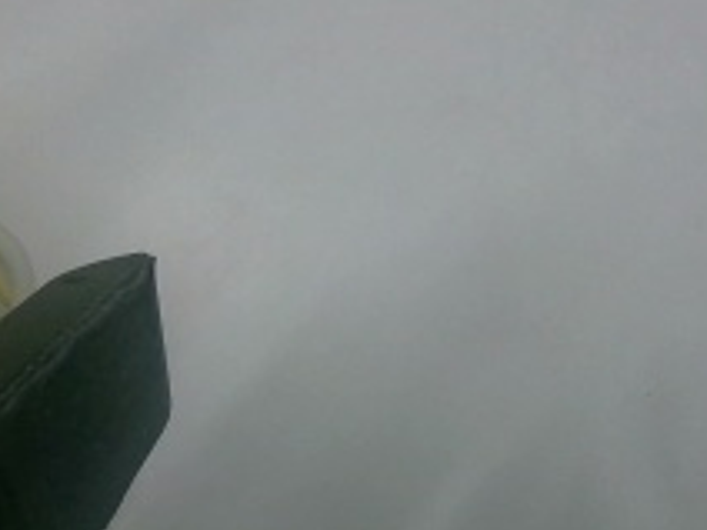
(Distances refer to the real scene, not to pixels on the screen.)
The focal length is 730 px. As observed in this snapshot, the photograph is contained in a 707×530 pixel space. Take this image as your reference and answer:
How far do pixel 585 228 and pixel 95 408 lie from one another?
0.124m

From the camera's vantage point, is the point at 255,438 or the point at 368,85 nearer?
the point at 255,438

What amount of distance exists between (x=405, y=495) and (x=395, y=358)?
0.032 m

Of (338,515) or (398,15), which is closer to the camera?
(338,515)

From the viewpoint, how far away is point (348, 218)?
0.625 ft

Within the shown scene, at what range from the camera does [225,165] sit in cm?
21.5

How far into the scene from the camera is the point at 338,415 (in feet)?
0.506

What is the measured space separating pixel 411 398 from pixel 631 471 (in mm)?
47

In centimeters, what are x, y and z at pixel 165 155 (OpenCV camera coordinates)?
(-5.6, -3.2, 22.4)

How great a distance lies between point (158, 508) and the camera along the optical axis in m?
0.149

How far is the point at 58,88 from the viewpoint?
0.259 meters

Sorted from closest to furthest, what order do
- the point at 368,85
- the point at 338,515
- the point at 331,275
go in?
the point at 338,515
the point at 331,275
the point at 368,85

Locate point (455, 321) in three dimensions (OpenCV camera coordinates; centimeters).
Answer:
(2.3, 1.3, 16.3)

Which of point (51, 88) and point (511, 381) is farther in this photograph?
point (51, 88)

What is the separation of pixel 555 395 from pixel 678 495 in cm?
3.1

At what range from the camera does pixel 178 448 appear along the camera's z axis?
158 mm

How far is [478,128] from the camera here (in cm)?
20.2

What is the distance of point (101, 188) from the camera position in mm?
220

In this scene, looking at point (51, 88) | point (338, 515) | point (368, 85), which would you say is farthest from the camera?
point (51, 88)

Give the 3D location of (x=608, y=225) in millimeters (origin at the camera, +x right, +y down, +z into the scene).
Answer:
(62, -10, 171)

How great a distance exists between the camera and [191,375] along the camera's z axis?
170mm

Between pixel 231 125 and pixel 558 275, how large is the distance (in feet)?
0.369
